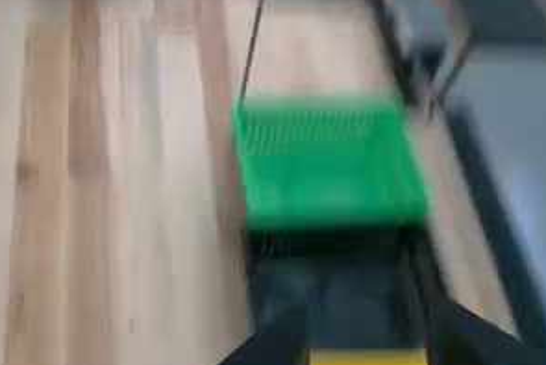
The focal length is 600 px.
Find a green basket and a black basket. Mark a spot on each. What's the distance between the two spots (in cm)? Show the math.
Green basket: pixel (324, 149), depth ≈ 55.2 cm
Black basket: pixel (356, 276), depth ≈ 52.1 cm
Offset in the image plane ≈ 11.7 cm
Depth offset = 55.2 - 52.1 = 3.1 cm
Straight-line distance = sqrt(offset in the image plane^2 + depth offset^2) = sqrt(11.7^2 + 3.1^2) = 12.1 cm
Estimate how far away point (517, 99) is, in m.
2.015
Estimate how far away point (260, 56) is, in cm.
68.7
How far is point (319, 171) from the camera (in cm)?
56.1
